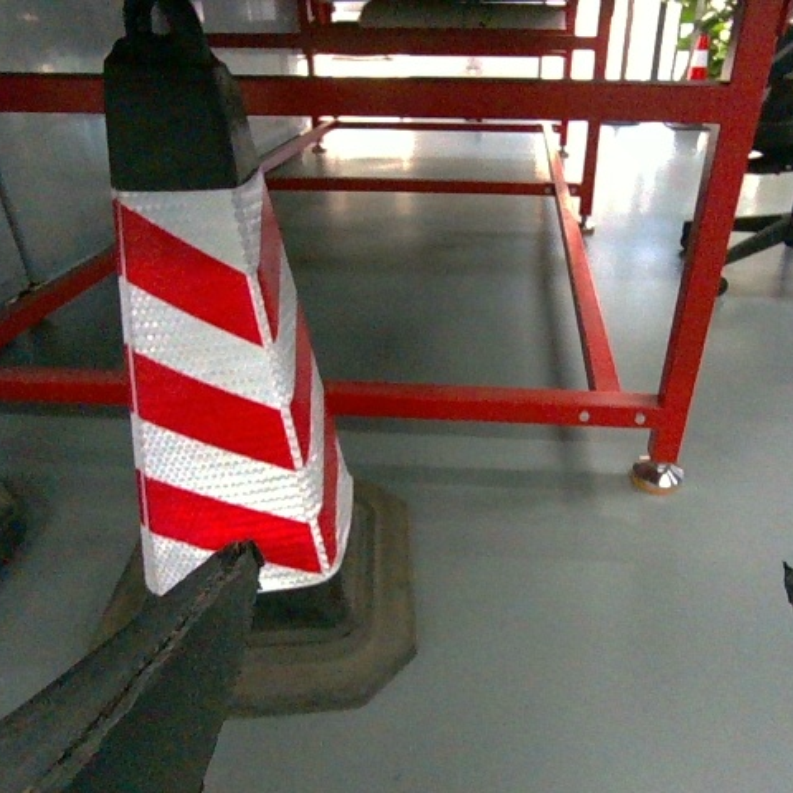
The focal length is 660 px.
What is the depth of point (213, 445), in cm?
64.2
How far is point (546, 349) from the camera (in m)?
1.459
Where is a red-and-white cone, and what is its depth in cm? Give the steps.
Position in the image: (238, 455)
Edges: (132, 392), (318, 376)
Span in pixels = √((318 − 132)² + (392 − 376)²) = 187 px
Physical span ≈ 19.4 cm
Depth = focal length × physical span / span in pixels = 660 × 19.4 / 187 = 68.5 cm
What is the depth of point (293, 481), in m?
0.670
